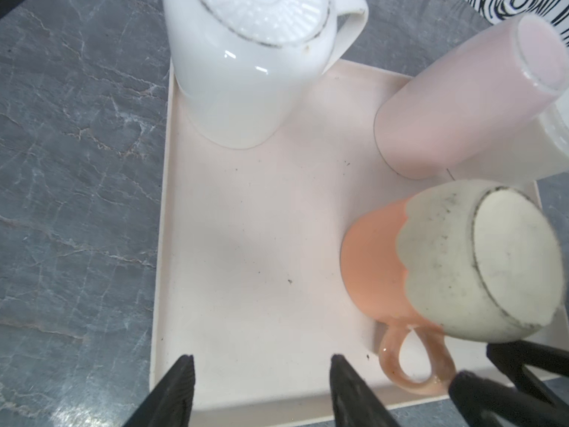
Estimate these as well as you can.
### If the inverted cream cup @ (x=545, y=143) drifted to the right in the image and the inverted pink cup @ (x=457, y=100) didn't move, would the two get closer horizontally?
(A) yes (B) no
B

### A laser rangefinder at the camera fires one pulse that strikes both the inverted cream cup @ (x=545, y=143) and the white jug @ (x=240, y=80). Does the reflection off the inverted cream cup @ (x=545, y=143) come back earlier?
(A) yes (B) no
B

### Claim one: the mug @ (x=449, y=266) sits left of the white jug @ (x=240, y=80). Claim two: the mug @ (x=449, y=266) sits right of the white jug @ (x=240, y=80). Which claim is false, the second claim or the first claim?
(A) the first claim (B) the second claim
A

### If you ran np.flipud on the photo, which side would the inverted cream cup @ (x=545, y=143) appear on, right or left?
(A) left (B) right
B

### From the camera, which is not to the right of the other, the inverted pink cup @ (x=457, y=100) or the white jug @ (x=240, y=80)?
(A) the inverted pink cup (B) the white jug
B

